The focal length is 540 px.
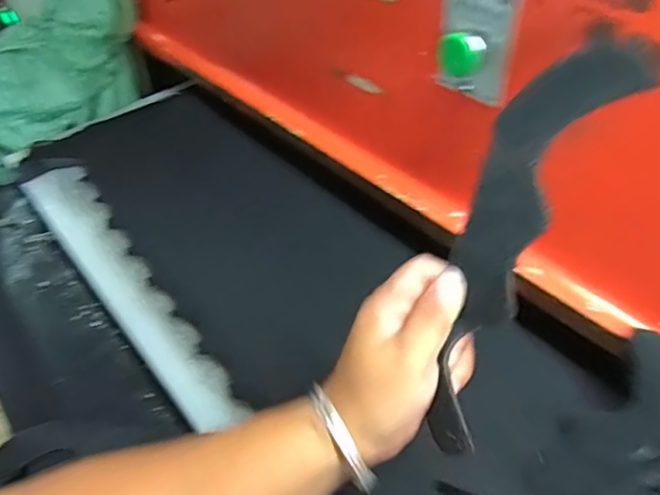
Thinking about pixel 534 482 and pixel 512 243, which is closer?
pixel 512 243

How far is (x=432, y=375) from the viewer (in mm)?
306

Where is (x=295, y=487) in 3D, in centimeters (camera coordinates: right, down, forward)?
(-2.0, 13.6, 30.8)

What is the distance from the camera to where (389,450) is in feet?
1.068

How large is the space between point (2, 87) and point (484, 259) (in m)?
0.781

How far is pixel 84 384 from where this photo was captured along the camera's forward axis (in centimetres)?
54.5

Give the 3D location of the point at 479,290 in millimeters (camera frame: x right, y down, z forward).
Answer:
(83, 24, 307)

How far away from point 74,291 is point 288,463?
0.452 meters

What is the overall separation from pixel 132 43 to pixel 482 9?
2.017ft

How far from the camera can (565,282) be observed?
462mm

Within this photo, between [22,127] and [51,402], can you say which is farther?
[22,127]

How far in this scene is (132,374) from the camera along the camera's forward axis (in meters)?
0.568

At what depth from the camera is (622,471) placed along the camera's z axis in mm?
425

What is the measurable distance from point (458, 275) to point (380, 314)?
0.163 feet

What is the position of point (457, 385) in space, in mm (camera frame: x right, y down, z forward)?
(75, 81, 324)

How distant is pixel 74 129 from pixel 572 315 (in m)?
0.763

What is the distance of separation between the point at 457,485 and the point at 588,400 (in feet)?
0.408

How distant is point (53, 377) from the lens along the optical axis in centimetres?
54.7

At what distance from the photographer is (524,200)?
0.921ft

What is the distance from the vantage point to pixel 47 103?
82.4cm

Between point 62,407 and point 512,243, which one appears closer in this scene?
point 512,243

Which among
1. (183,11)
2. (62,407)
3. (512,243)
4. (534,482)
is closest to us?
(512,243)

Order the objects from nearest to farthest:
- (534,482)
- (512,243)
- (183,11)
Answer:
1. (512,243)
2. (534,482)
3. (183,11)
